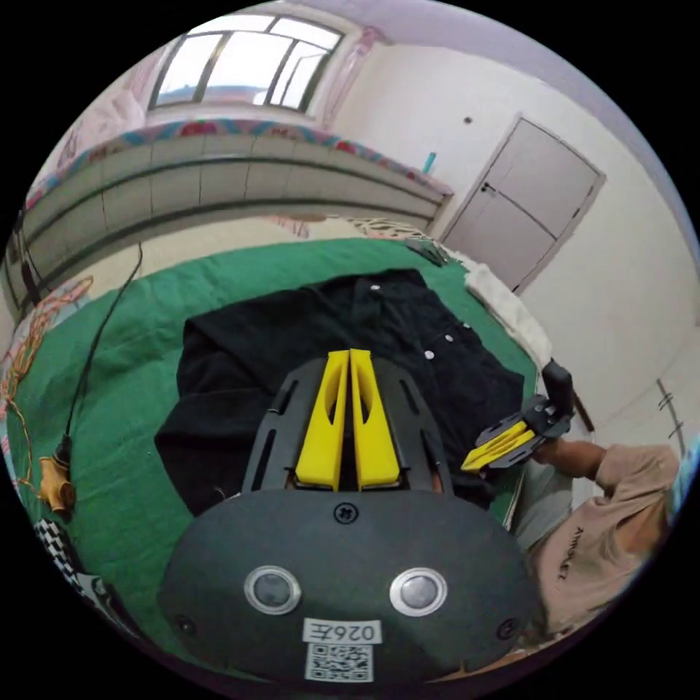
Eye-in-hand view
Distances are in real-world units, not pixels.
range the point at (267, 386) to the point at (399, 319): 272 millimetres
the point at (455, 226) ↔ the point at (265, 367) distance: 2501 millimetres
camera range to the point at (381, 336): 354 millimetres
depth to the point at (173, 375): 206 millimetres
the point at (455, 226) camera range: 1848 millimetres
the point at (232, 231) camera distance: 424 millimetres
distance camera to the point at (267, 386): 227 millimetres
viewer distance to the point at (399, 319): 390 millimetres
